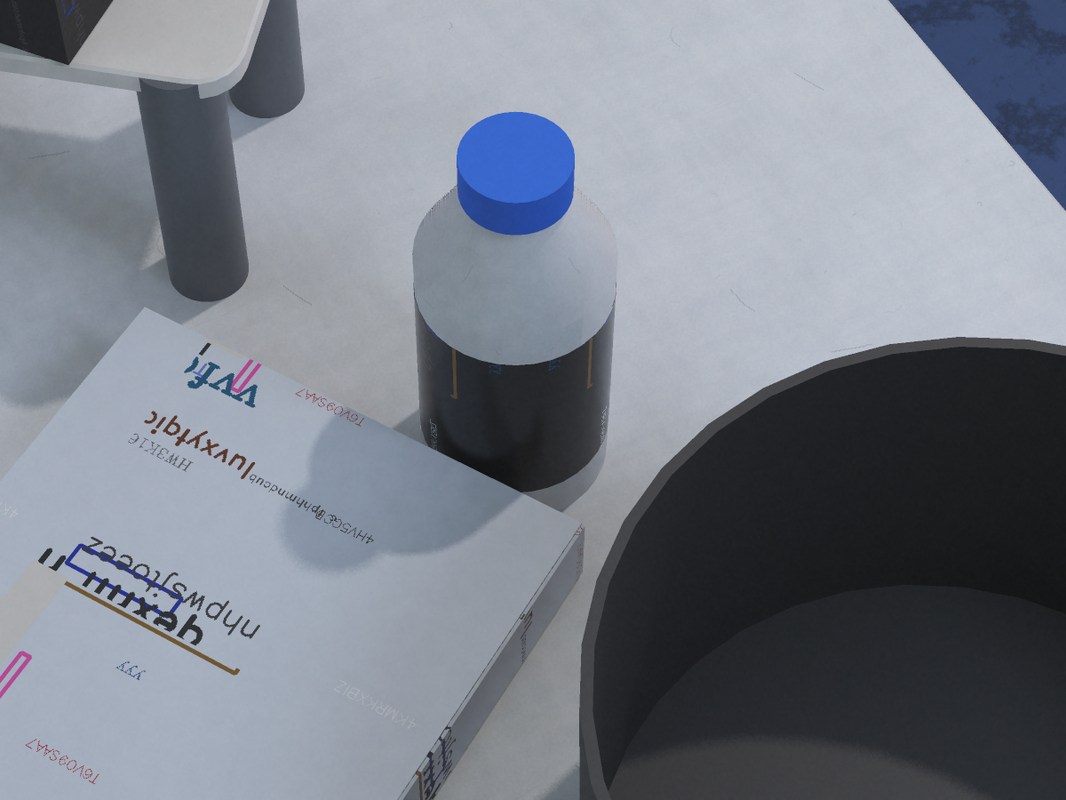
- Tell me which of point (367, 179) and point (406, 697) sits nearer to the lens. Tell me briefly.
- Point (406, 697), by the look of it.
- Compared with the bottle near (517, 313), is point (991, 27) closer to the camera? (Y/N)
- N
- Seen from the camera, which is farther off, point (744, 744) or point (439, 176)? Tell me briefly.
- Farther: point (439, 176)
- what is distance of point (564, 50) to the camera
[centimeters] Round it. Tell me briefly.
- It's roughly 84 cm from the lens.
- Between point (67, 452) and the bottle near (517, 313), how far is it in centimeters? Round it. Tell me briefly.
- approx 14 cm
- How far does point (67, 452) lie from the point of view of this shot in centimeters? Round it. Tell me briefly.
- About 72 cm.
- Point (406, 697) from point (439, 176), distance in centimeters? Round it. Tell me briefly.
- Estimated: 20 cm.
